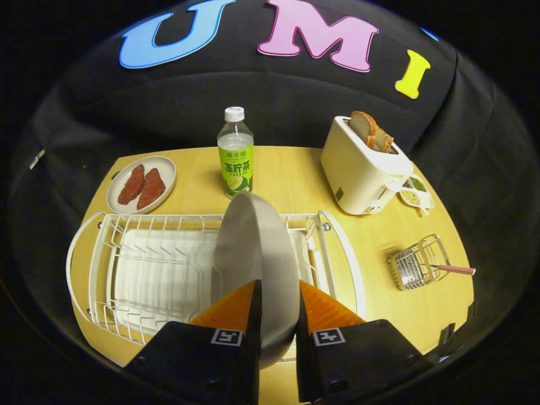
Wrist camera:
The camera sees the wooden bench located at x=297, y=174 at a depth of 45.8 cm.
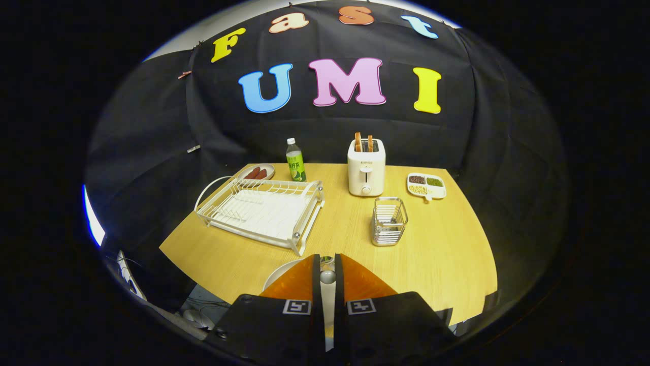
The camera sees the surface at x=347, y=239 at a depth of 41.7 cm.
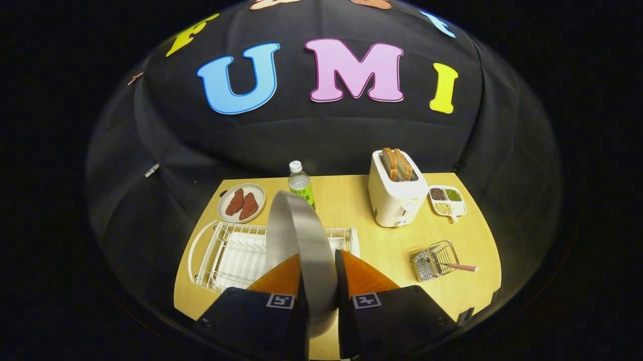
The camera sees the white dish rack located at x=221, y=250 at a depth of 39.7 cm.
